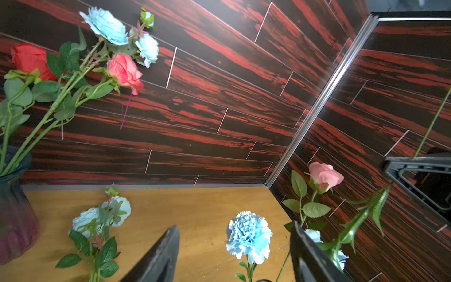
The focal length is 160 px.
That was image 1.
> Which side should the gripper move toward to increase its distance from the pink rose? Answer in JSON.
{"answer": "right"}
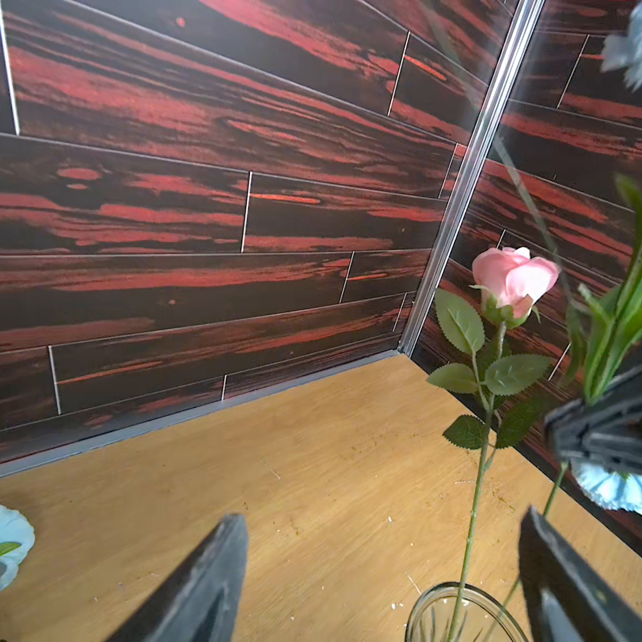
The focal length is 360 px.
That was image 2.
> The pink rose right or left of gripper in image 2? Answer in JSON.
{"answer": "right"}
